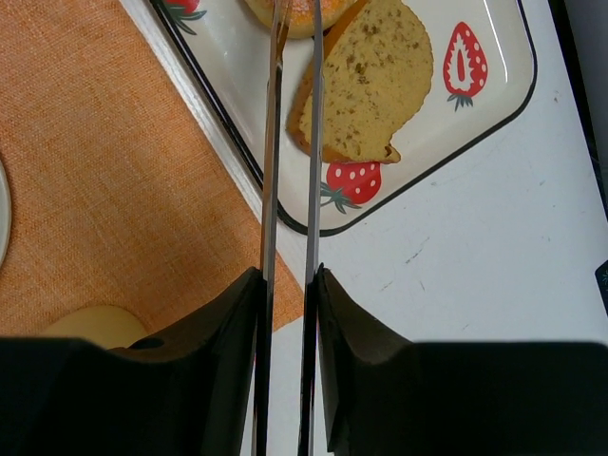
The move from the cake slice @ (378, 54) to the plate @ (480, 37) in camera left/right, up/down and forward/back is 97 mm to the right, 40 mm up and 51 mm forward.
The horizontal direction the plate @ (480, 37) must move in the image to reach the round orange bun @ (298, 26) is left.
